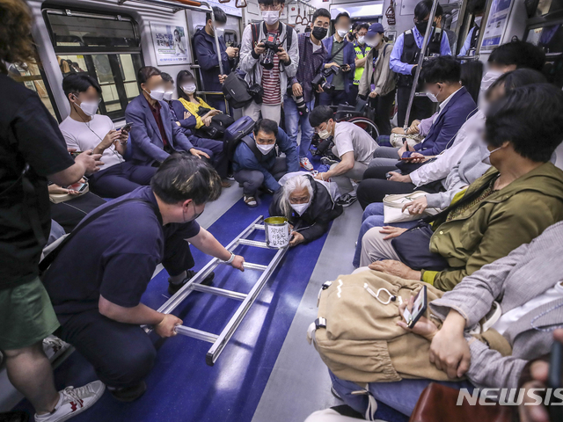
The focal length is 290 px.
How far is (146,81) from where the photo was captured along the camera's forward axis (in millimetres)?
3282

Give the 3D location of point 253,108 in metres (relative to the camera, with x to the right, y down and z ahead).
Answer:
(-0.45, -1.66, 4.62)

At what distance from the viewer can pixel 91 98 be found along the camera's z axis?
272 cm

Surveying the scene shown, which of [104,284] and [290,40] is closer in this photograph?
[104,284]

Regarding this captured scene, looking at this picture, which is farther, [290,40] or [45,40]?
[290,40]

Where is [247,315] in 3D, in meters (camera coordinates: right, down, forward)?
(-0.26, 0.80, 2.20)

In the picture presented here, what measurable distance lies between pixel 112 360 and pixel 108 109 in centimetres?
407

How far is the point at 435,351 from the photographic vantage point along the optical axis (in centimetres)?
112

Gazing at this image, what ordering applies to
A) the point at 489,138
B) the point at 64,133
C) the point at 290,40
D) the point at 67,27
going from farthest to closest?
1. the point at 290,40
2. the point at 67,27
3. the point at 64,133
4. the point at 489,138

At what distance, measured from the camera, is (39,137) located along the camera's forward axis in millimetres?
1160

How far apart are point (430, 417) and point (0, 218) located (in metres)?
1.77

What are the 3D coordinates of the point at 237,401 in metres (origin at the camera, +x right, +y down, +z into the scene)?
(-0.25, 1.09, 1.62)

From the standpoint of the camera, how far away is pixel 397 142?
13.1 ft

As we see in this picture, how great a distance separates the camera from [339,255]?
112 inches

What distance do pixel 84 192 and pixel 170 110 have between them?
1.99 m

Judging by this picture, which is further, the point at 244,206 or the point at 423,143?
the point at 244,206

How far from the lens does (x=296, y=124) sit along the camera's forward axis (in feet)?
16.0

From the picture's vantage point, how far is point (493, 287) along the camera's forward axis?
1.22m

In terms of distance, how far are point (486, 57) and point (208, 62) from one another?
421 centimetres

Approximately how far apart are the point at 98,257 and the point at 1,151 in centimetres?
58

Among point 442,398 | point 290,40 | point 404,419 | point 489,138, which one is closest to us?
point 442,398

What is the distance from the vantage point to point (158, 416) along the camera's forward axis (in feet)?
5.09

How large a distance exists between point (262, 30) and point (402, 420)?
4.47 metres
